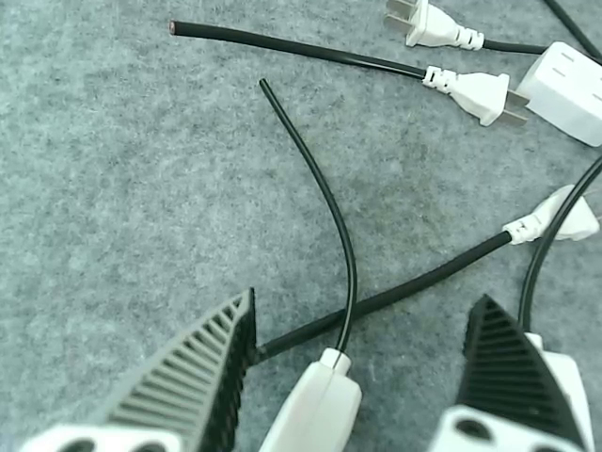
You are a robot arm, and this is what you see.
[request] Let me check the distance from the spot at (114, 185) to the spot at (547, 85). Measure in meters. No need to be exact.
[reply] 0.20 meters
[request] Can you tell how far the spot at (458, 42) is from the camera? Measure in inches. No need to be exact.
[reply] 9 inches
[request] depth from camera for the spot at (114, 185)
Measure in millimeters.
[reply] 173 millimeters
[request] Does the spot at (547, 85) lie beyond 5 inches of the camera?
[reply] Yes
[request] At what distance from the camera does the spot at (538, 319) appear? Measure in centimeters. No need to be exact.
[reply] 18 centimeters
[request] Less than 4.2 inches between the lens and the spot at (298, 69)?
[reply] No
